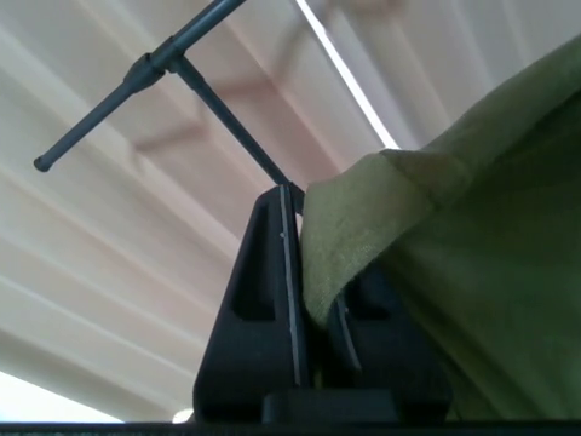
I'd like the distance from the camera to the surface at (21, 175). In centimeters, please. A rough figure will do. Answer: 80 cm
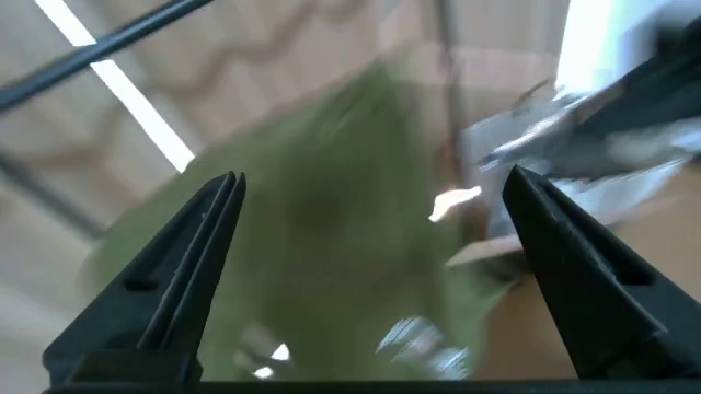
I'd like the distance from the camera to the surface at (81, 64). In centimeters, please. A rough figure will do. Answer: 43 cm
